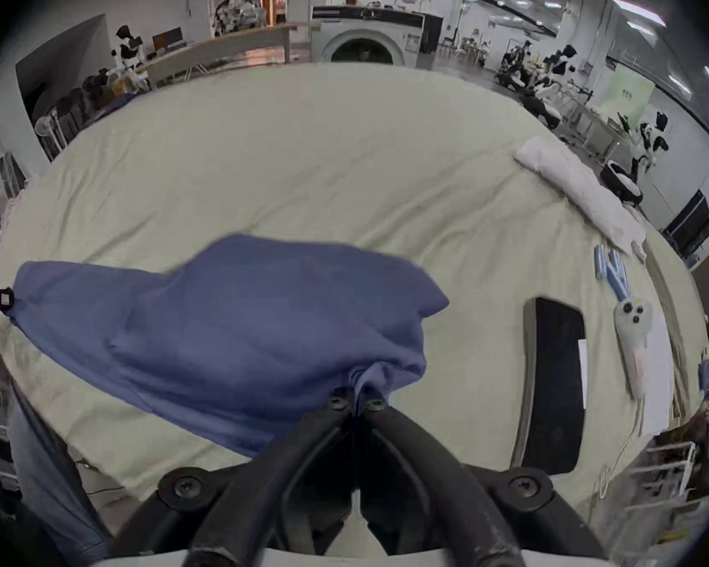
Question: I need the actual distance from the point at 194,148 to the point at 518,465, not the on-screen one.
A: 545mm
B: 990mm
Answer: A

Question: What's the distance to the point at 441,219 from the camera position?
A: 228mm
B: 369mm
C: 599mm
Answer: A

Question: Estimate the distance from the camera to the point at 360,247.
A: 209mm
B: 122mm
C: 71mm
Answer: A

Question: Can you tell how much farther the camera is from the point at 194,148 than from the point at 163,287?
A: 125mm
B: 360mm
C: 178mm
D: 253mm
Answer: A

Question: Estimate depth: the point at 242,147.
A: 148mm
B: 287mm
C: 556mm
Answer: B

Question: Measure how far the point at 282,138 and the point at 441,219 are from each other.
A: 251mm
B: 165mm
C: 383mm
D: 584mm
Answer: A

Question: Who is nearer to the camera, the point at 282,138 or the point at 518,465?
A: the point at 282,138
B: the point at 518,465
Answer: B

